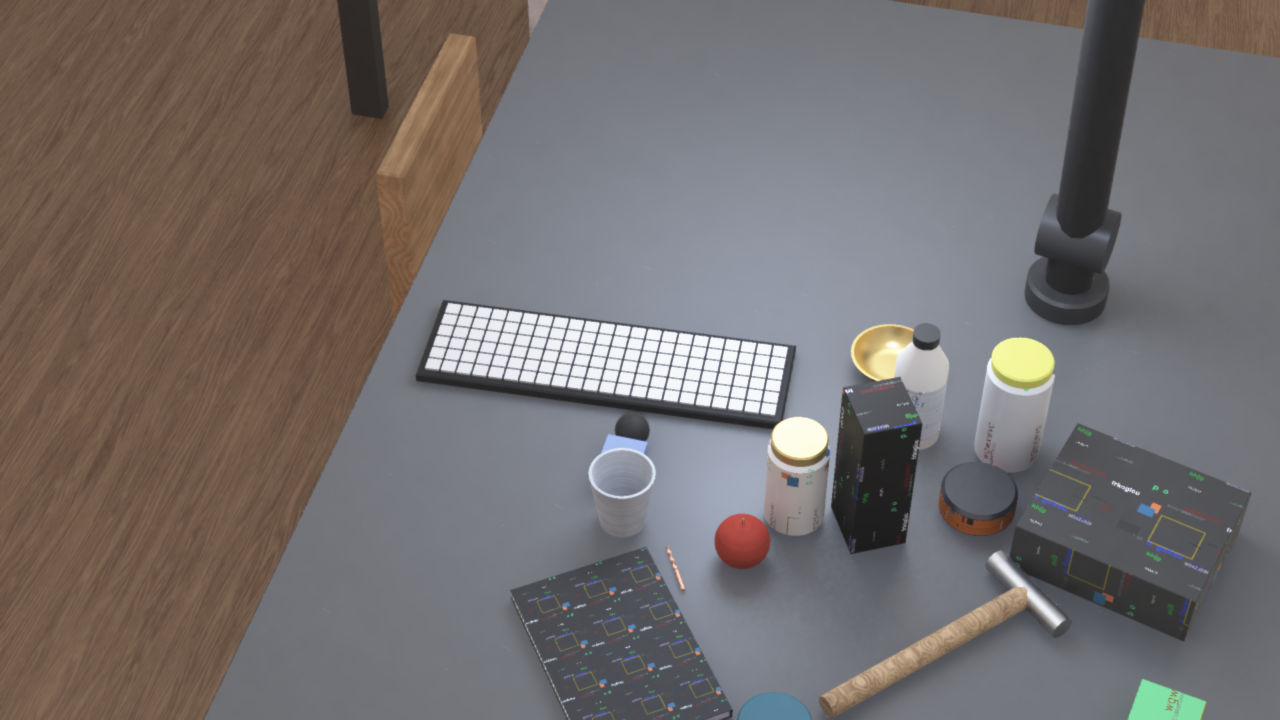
Q1. Compared to 0.05 m, is the box at pixel <875, 464> wider? (yes/no)
A1. yes

Q2. Find the true width of the jar at pixel <1014, 404>.
A2. That'd be about 0.07 m.

Q3. How far off is the ball at pixel <632, 427> from whoever took this picture?
A3. Maybe 2.35 m.

